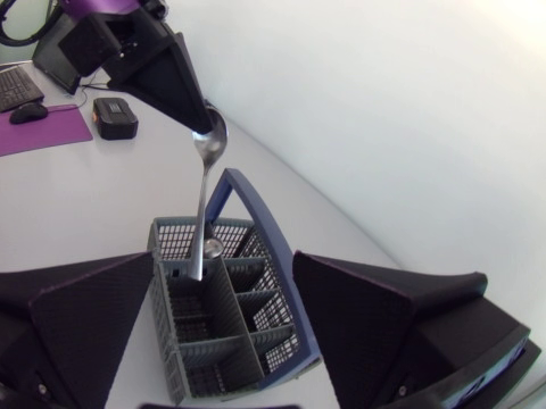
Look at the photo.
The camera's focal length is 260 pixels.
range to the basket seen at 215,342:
0.224 m
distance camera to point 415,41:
0.522 m
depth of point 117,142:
0.555 m
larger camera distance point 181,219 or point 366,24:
Point 366,24
